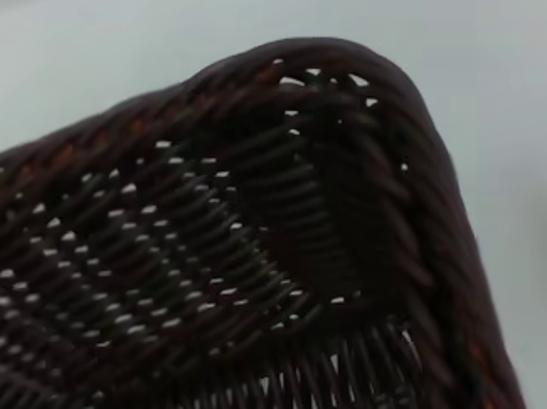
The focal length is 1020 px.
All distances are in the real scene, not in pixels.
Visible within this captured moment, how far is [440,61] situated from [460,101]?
2.1 centimetres

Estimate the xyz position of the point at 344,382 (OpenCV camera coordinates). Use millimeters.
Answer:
(24, 61, 346)

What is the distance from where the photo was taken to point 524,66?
0.42 metres

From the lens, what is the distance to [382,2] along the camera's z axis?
432mm

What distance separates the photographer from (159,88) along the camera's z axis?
1.336 feet

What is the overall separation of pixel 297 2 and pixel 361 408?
178 mm

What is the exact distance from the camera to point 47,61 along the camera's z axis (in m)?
0.41

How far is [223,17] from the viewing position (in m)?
0.42

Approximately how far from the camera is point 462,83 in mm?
413

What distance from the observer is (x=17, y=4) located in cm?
42.3

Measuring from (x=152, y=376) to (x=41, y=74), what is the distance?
0.422 feet

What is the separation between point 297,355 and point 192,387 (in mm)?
40

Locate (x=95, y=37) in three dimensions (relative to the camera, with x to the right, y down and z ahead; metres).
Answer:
(-0.072, -0.067, 0.416)

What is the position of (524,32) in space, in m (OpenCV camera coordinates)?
(0.103, -0.070, 0.427)

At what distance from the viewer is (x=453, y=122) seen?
0.40 metres

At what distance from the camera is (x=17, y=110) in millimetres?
397
